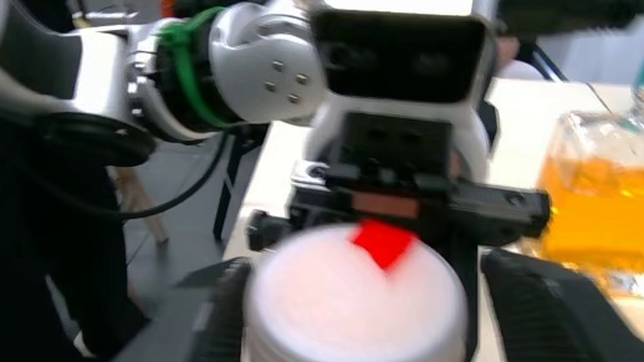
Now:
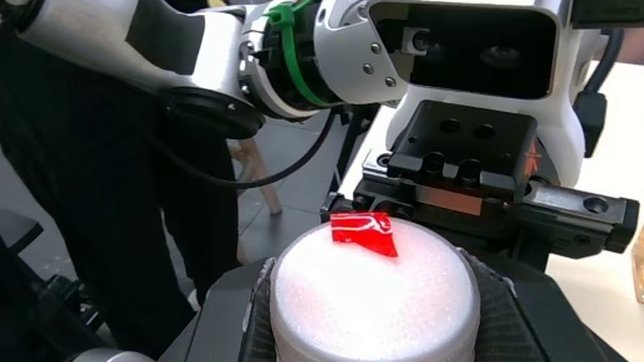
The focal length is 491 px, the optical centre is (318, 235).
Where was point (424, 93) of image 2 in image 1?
[346, 105]
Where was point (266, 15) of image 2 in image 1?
[156, 35]
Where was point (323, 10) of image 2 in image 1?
[218, 29]
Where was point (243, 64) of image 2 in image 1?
[132, 86]
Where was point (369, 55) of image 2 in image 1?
[271, 73]
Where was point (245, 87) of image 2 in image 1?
[137, 110]
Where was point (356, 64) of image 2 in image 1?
[257, 82]
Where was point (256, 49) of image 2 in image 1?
[148, 70]
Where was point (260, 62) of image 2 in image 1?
[155, 84]
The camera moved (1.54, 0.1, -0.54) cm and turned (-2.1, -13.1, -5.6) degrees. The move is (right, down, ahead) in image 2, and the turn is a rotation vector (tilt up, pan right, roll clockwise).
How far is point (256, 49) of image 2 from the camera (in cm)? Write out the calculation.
Same point in image 1: (148, 70)
Lens distortion: small
Without the rotation = (148, 70) rotated by (2.1, 13.1, 5.6) degrees = (282, 48)
Parallax in x = 282 - 256 = 26 px
Pixels from centre = 282 - 318 = -36 px
Depth = (focal length * move right - pixels from centre * move ahead) / parallax = (491 * 1.54 - (-36) * (-0.54)) / 26 = (756.14 - 19.44) / 26 = 736.7 / 26 = 28.3 cm
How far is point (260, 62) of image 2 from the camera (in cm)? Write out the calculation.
Same point in image 1: (155, 84)
Lens distortion: small
Without the rotation = (155, 84) rotated by (2.1, 13.1, 5.6) degrees = (287, 62)
Parallax in x = 287 - 260 = 27 px
Pixels from centre = 287 - 318 = -31 px
Depth = (focal length * move right - pixels from centre * move ahead) / parallax = (491 * 1.54 - (-31) * (-0.54)) / 27 = (756.14 - 16.74) / 27 = 739.4 / 27 = 27.4 cm
